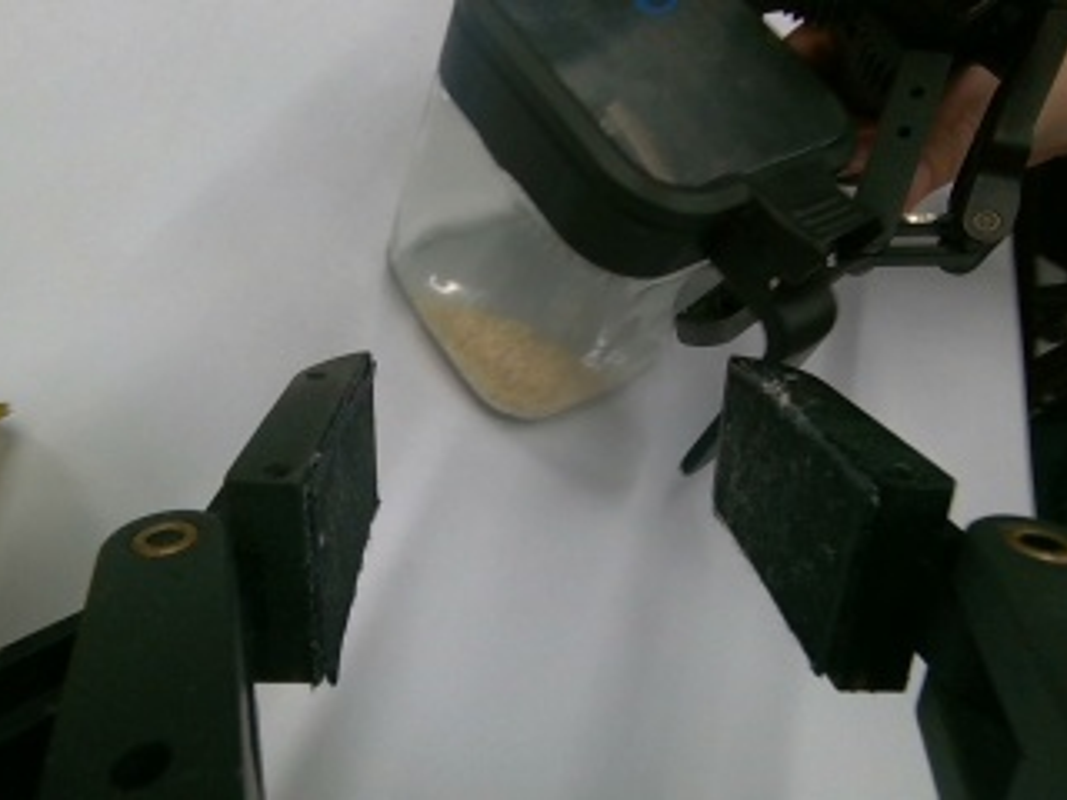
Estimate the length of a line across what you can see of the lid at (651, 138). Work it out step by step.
True size ~ 7.9 cm
Edges: (485, 138), (851, 138)
Size in pixels = 851 - 485 = 366 px
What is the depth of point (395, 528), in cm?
17.5
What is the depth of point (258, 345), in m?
0.188
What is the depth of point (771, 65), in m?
0.160
